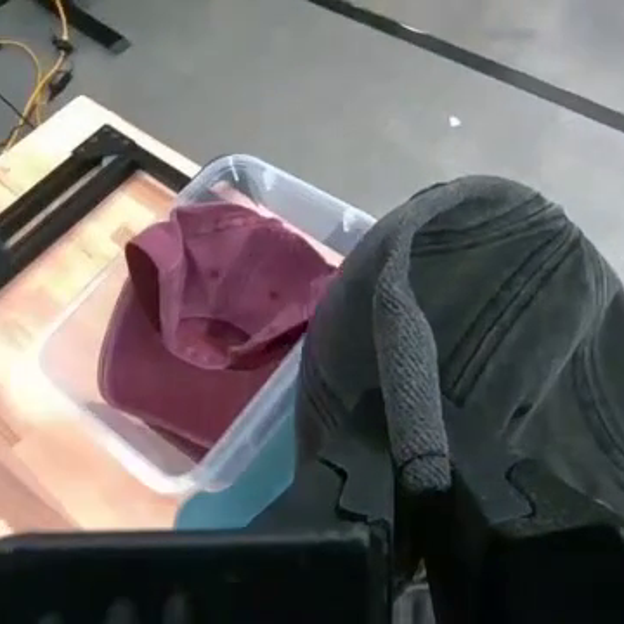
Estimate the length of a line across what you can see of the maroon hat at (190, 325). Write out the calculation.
Actual span: about 20.8 cm
Edges: (135, 413), (262, 214)
Apparent span = sqrt((262 - 135)^2 + (413 - 214)^2) = 236 px
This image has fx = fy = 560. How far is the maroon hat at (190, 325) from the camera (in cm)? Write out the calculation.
Depth = focal length * actual span / apparent span = 560 * 20.8 / 236 = 49.4 cm
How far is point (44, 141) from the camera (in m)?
0.746
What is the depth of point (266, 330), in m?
0.482
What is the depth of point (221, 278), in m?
0.502
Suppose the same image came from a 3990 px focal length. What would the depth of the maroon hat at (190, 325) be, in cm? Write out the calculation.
Depth = focal length * actual span / apparent span = 3990 * 20.8 / 236 = 351.7 cm
